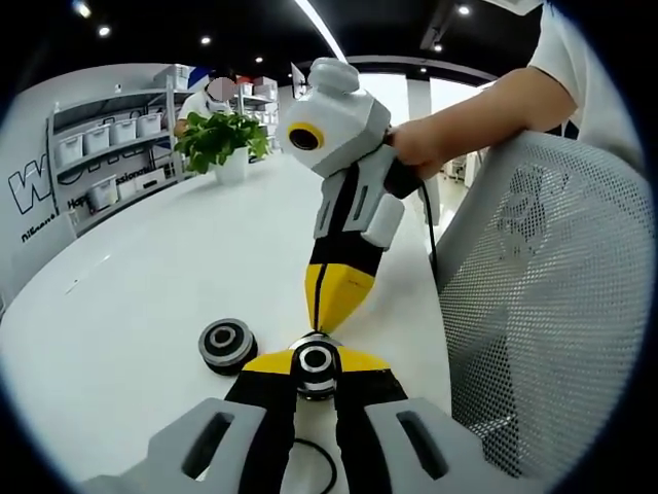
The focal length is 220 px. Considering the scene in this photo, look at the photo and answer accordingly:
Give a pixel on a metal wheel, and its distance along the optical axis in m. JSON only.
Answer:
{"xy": [314, 363], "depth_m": 0.118}

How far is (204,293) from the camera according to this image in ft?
0.663

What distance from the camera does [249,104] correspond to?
3365 mm

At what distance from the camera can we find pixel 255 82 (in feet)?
10.733

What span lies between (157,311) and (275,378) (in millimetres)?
186

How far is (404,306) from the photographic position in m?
0.180

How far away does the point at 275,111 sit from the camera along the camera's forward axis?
3.864 meters

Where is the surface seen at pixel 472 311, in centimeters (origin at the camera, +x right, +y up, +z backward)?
(13.4, -5.4, -16.0)

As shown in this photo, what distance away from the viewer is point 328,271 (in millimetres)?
137

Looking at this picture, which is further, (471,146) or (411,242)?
(411,242)

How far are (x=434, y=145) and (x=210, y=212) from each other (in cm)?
45.5

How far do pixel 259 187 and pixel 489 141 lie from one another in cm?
58.2

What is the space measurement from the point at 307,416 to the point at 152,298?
21.4 cm

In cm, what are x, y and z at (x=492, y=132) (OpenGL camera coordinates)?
(17.5, 12.5, -15.0)

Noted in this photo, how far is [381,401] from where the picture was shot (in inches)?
2.36

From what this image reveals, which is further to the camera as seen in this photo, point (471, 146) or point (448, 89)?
point (448, 89)

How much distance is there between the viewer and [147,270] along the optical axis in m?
0.242

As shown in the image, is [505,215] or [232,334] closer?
[232,334]
